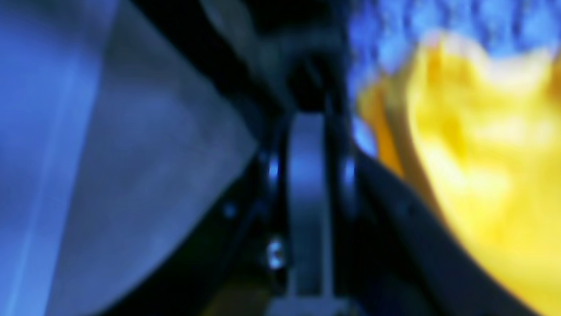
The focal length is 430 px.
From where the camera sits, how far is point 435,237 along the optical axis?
2.87 inches

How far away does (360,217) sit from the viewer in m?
0.086

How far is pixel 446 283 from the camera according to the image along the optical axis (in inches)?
2.43

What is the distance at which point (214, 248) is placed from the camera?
0.074 m

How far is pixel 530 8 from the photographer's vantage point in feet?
0.728

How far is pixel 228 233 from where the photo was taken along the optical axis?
78mm

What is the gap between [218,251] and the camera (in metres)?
0.073
